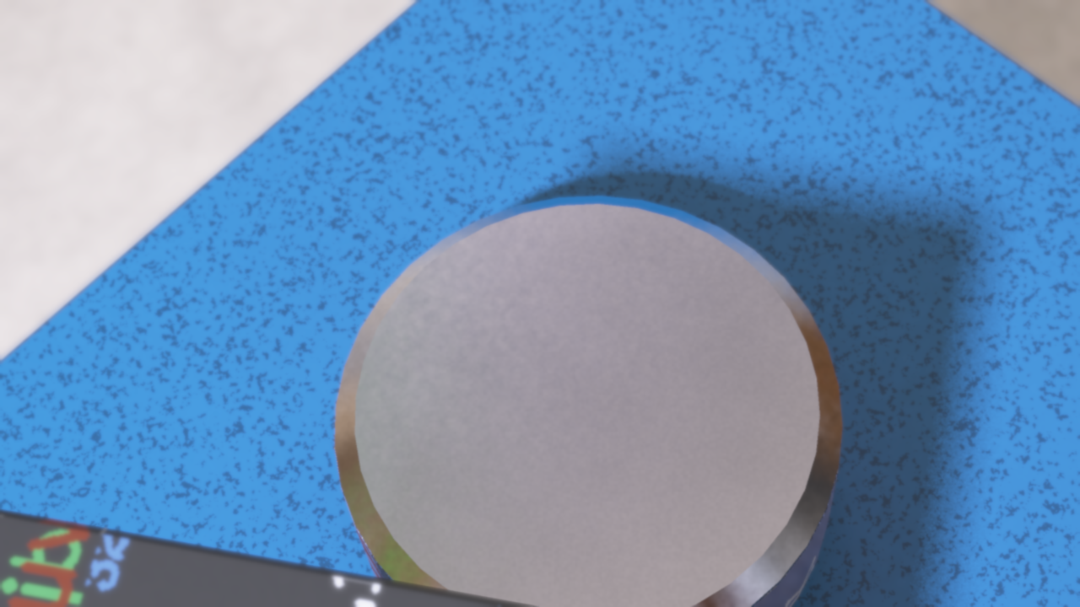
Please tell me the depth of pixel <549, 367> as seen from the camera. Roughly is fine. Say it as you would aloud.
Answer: Thirty-three centimetres
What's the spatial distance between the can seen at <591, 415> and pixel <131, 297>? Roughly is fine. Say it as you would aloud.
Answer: Eleven centimetres
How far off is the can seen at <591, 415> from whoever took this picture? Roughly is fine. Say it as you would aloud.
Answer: Thirty-two centimetres
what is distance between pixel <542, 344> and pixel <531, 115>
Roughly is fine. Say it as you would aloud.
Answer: Eight centimetres
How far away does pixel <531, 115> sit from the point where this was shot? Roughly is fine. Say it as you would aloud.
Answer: Thirty-nine centimetres
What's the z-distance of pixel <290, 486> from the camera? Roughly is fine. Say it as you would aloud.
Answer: Thirty-six centimetres
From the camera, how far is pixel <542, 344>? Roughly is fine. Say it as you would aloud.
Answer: Thirty-three centimetres
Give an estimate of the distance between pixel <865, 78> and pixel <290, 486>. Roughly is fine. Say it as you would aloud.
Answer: Fourteen centimetres
